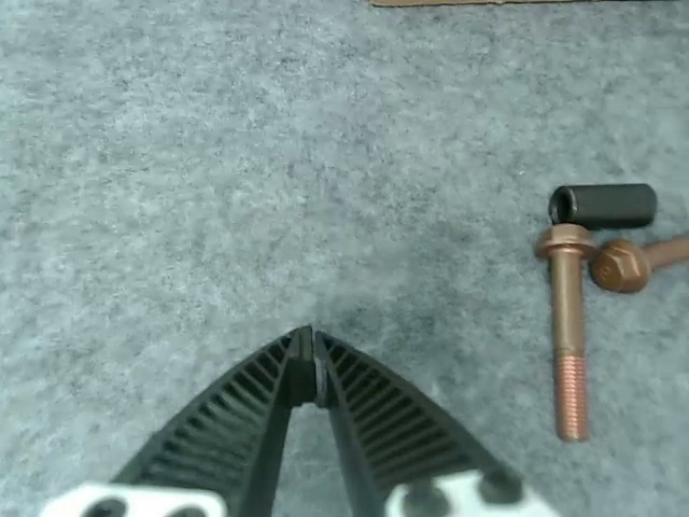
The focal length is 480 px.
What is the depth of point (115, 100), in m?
0.205
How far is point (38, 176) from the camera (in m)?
0.188
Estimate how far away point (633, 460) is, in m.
0.160
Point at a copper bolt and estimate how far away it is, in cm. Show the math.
Pixel: (565, 245)
Endpoints: (559, 435), (566, 224)
Size in pixels = √((566 − 559)² + (435 − 224)²) = 211 px
Real size ≈ 7.3 cm
Distance from the camera = focal length × real size / size in pixels = 480 × 7.3 / 211 = 16.6 cm
